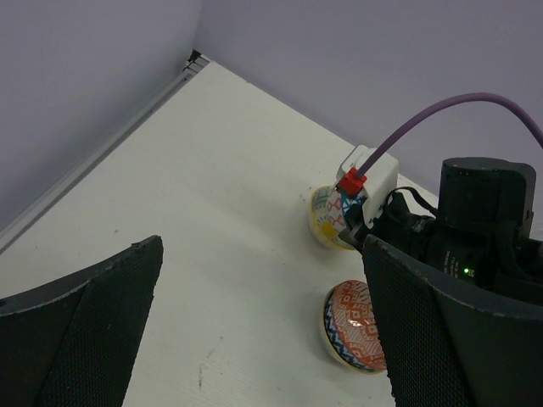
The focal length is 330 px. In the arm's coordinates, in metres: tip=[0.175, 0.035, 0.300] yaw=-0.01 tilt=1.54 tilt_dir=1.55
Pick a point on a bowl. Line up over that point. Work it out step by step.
Bowl: at (349, 334)
Spot straight below the gripper: (160, 387)
Offset right in the picture ≈ 0.197 m
Offset up in the picture ≈ 0.058 m
Picture right, in the arm's axes = (cos(yaw), sin(yaw)) = (cos(-0.01), sin(-0.01)) = (1.000, -0.010)
Picture up, in the arm's axes = (-sin(yaw), cos(yaw)) = (0.010, 1.000)
Move = offset right × picture right + offset up × picture up = 0.197 × (1.000, -0.010) + 0.058 × (0.010, 1.000) = (0.198, 0.056) m
Target = tip + move = (0.175, 0.035) + (0.198, 0.056) = (0.373, 0.091) m
Distance to move = √(0.198² + 0.056²) = 0.206 m
Lined up before the move (within 0.02 m)? 0.206 ≥ 0.02, so no
